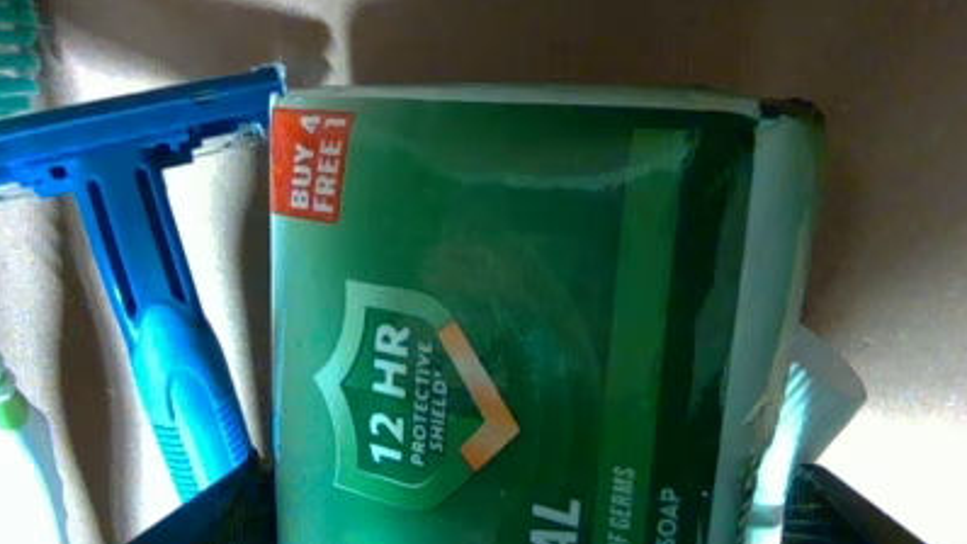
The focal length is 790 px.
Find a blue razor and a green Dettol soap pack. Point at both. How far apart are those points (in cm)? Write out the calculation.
Blue razor: pixel (93, 151), depth ≈ 8.6 cm
Green Dettol soap pack: pixel (543, 239), depth ≈ 7.0 cm
Difference across the image ≈ 5.0 cm
Depth difference = 8.6 - 7.0 = 1.6 cm
Total distance = sqrt(difference across the image^2 + depth difference^2) = sqrt(5.0^2 + 1.6^2) = 5.2 cm
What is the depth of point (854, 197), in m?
0.10
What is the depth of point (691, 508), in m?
0.07
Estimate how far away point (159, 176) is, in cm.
8.9
